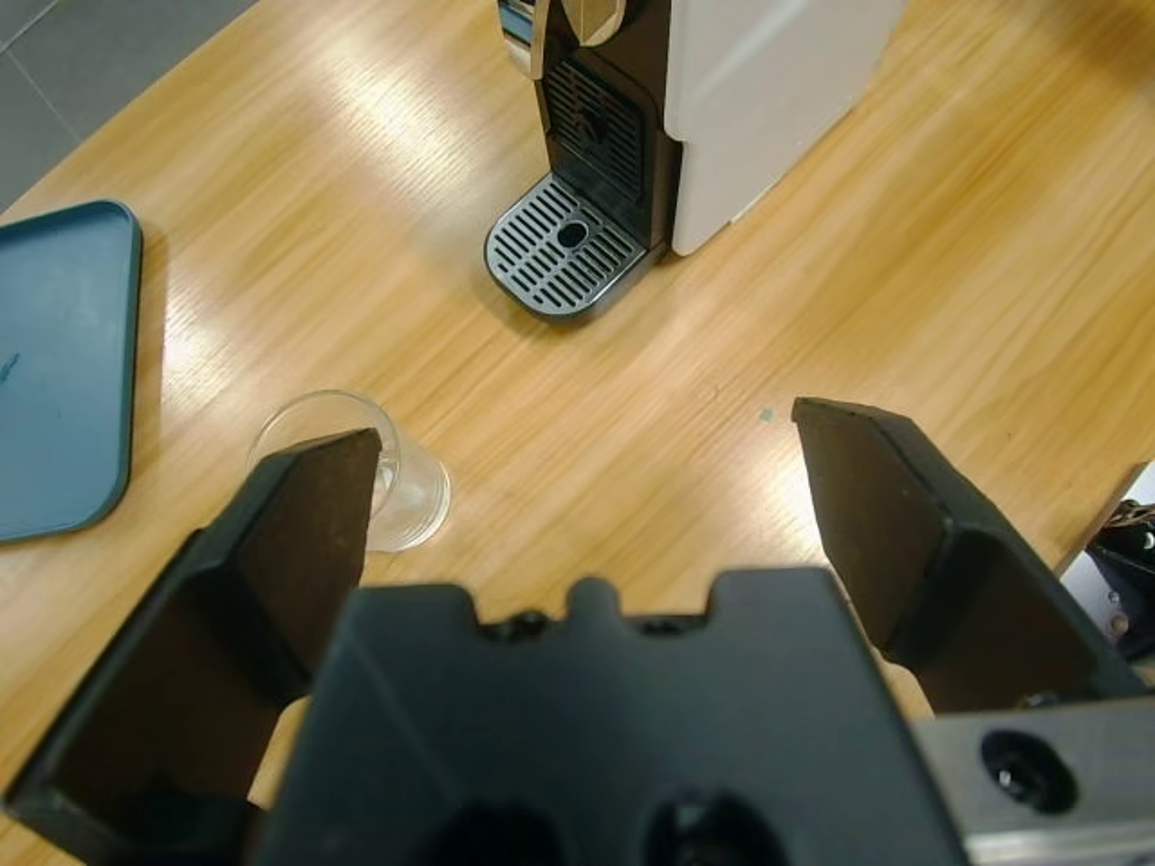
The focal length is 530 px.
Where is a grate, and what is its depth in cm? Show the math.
Position in the image: (560, 253)
Opposite edges: (517, 297), (598, 209)
Size in the image = √((598 − 517)² + (297 − 209)²) = 120 px
True size ≈ 7.4 cm
Distance from the camera = focal length × true size ÷ size in the image = 530 × 7.4 ÷ 120 = 32.7 cm
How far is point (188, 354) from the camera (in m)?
0.35
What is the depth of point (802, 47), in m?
0.25
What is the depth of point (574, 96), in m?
0.26
